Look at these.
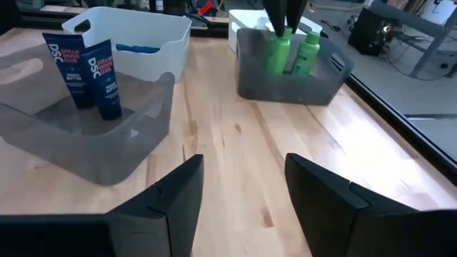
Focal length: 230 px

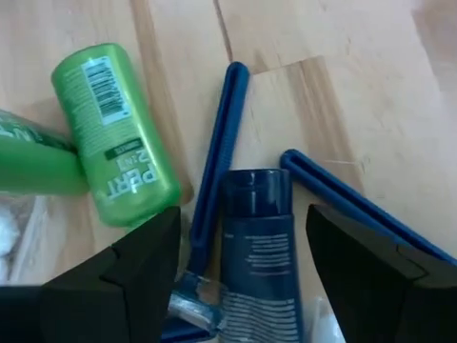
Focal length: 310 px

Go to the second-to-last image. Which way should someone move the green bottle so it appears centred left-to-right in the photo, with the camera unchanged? left
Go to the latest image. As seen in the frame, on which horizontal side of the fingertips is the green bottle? left
